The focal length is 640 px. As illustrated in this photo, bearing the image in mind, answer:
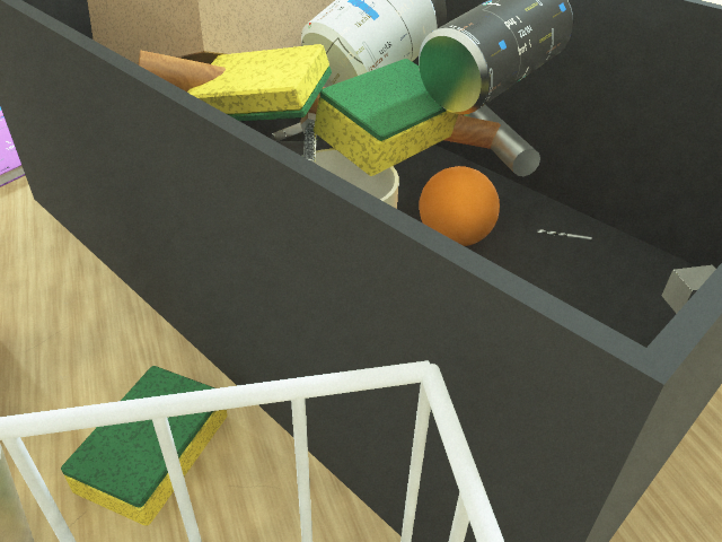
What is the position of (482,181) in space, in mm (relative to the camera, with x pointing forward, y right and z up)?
(566, 108, 80)

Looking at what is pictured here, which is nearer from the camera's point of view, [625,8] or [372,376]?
[372,376]

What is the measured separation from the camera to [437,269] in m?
0.25

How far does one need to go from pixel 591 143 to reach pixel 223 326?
394 mm

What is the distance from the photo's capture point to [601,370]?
0.21 m

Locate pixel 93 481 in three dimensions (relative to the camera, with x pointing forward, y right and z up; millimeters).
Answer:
(381, -160, -126)

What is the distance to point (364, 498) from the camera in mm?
401

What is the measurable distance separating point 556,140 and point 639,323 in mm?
207

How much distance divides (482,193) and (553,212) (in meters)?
0.13

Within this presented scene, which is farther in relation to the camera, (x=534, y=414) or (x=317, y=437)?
(x=317, y=437)

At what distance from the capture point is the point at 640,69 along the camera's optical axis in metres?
0.55

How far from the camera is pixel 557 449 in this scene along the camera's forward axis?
0.813ft

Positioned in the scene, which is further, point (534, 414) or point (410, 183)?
point (410, 183)

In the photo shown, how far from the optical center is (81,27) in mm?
600

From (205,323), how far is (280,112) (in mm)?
163

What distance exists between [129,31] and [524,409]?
1.527 feet

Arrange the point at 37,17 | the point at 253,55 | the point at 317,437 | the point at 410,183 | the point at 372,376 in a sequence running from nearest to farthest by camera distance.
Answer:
1. the point at 372,376
2. the point at 317,437
3. the point at 37,17
4. the point at 253,55
5. the point at 410,183

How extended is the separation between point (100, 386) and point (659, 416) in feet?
1.26

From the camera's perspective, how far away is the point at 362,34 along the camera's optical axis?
521 mm

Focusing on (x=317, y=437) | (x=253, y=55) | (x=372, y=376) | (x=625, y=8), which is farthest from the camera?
(x=625, y=8)

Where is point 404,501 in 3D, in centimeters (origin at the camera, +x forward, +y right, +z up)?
(36.3, 2.5, -13.2)

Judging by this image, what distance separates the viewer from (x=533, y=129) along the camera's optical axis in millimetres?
651

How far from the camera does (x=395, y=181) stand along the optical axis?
48.4 centimetres
